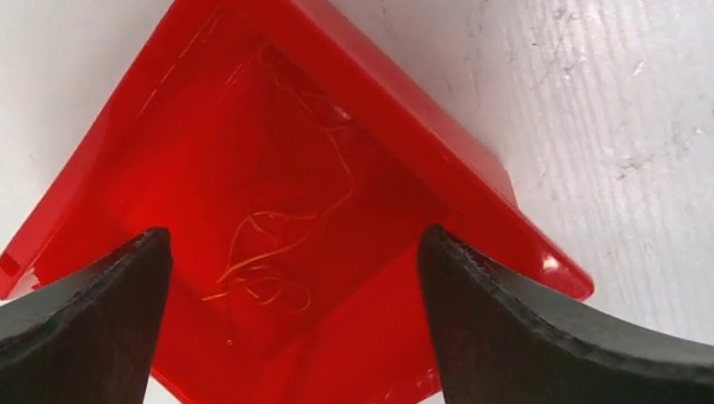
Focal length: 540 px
Operator: Quick one: the point at 200,402 nearer the lens than the point at 618,58? Answer yes or no.
Robot: No
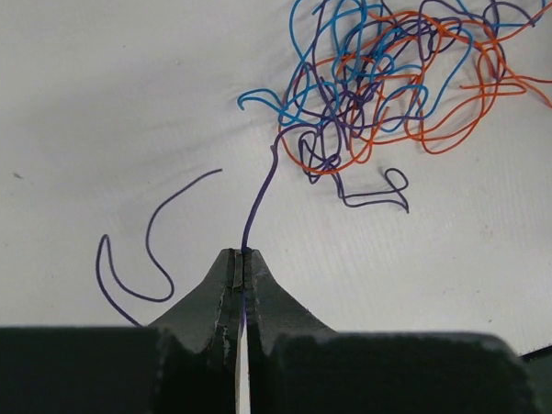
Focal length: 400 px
Operator: Quick one: the point at 114,387 nearer the lens than the point at 54,228? Answer yes or no.
Robot: Yes
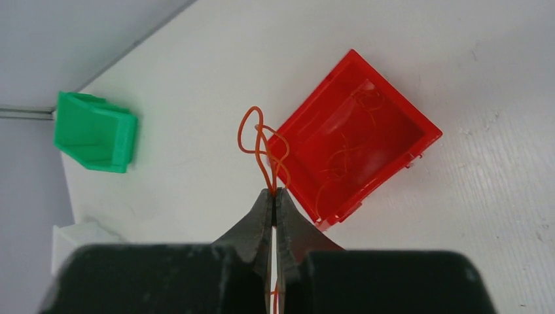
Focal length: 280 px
Operator: Quick one: the point at 25,259 nearer the lens than the point at 147,129? Answer yes or no.
Robot: No
